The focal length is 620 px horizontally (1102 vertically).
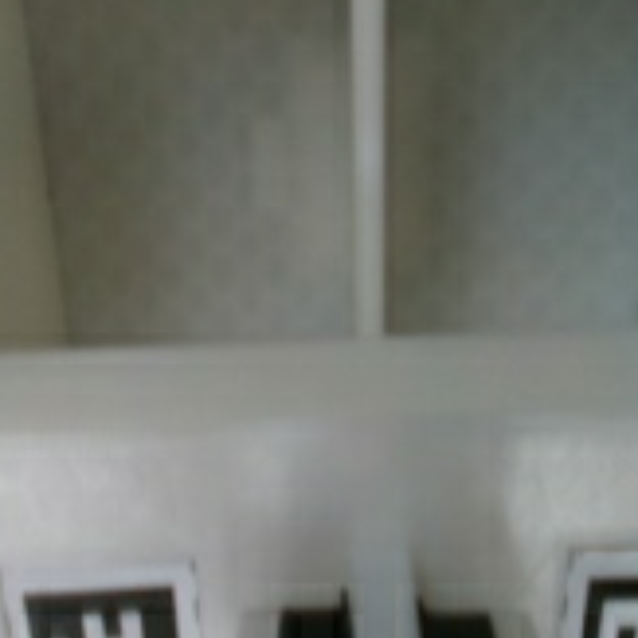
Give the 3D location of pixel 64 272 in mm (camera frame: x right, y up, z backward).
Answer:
(-54, 6, -134)

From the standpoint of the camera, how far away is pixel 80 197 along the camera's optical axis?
0.130 meters

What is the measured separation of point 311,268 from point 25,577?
72mm

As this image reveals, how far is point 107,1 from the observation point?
0.395 feet

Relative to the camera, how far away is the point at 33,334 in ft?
0.353

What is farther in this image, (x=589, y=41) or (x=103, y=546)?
(x=589, y=41)

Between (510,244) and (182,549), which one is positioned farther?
(510,244)

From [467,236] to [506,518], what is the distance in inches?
2.57

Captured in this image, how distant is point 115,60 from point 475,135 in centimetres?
7.2

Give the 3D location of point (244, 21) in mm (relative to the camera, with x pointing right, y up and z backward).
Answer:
(-14, 32, -120)

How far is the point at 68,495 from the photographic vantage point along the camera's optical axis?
6.9 centimetres

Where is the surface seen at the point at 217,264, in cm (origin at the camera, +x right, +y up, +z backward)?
(-2.2, 0.7, -13.3)

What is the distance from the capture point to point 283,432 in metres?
0.067

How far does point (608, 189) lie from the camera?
4.92 inches

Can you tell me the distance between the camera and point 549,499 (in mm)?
67

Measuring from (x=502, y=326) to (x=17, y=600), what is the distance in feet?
0.322

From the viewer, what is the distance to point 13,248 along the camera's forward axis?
102mm

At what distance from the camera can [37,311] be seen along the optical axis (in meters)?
0.110

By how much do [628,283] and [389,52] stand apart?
0.058 metres

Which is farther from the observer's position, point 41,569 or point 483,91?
point 483,91
